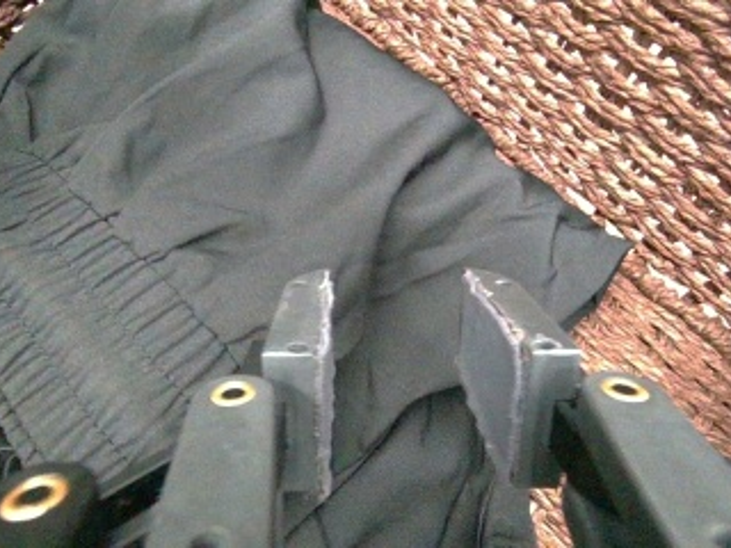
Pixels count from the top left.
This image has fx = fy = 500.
[request] Tell me how far into the scene pixel (499, 126) sits, measured from the camera. I need it in millimeters. No need to be exact.
[reply] Roughly 236 millimeters
[request] Which one is more in the foreground, the garment at (215, 195) or pixel (85, 97)?
[reply] The garment at (215, 195)
[request] Any wicker in view?
[reply] Yes
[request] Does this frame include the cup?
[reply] No
